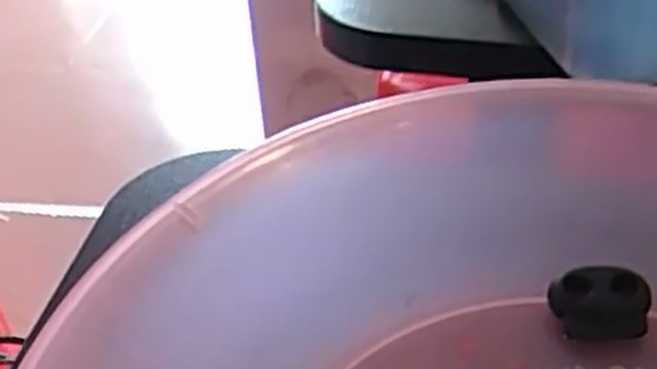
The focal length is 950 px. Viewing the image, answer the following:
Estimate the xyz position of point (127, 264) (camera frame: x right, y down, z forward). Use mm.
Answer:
(-38, 15, 181)

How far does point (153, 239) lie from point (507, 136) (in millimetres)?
85

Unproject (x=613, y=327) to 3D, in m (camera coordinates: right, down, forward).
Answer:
(0.061, 0.031, 0.200)

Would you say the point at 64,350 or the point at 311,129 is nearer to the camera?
the point at 64,350

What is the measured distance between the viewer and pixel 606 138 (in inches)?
8.34

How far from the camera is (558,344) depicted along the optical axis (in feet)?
0.668

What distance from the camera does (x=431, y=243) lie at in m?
0.218

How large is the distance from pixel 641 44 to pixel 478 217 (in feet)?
0.317

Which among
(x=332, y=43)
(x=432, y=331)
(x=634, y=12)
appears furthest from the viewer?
(x=332, y=43)

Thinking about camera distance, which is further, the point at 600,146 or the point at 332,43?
the point at 332,43

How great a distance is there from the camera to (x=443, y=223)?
0.716 feet

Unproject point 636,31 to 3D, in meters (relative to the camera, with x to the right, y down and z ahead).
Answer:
(0.090, -0.044, 0.274)

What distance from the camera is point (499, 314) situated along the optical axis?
21.1cm

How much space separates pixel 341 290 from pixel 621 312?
0.201 feet

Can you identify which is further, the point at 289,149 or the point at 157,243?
the point at 289,149

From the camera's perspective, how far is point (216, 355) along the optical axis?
192 millimetres

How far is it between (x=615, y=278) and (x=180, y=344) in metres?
0.095

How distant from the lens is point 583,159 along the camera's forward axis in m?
0.213

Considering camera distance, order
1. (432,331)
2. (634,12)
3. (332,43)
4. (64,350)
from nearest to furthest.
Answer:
(64,350) → (432,331) → (634,12) → (332,43)

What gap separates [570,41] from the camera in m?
0.273

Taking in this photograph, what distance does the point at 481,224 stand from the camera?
21.7 cm

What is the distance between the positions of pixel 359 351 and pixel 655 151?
79 mm

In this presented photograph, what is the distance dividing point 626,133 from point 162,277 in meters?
0.106
